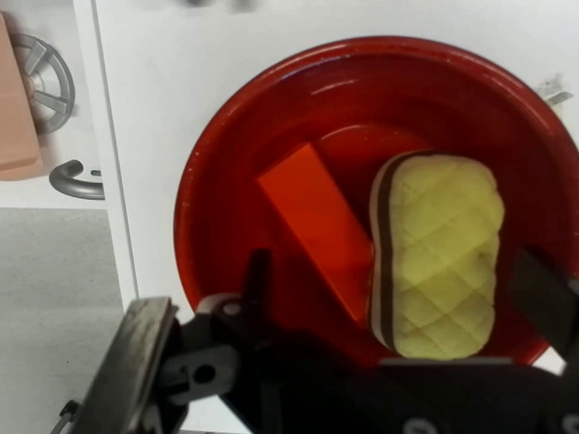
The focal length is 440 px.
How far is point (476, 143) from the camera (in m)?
0.18
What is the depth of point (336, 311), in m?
0.21
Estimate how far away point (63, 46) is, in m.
0.58
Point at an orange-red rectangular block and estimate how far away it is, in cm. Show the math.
Pixel: (316, 225)
Edge pixels: (307, 254), (358, 221)
Size in pixels = sqrt((358 - 307)**2 + (254 - 221)**2) = 61 px
Actual size ~ 2.8 cm
Depth = focal length * actual size / size in pixels = 440 * 2.8 / 61 = 20.2 cm
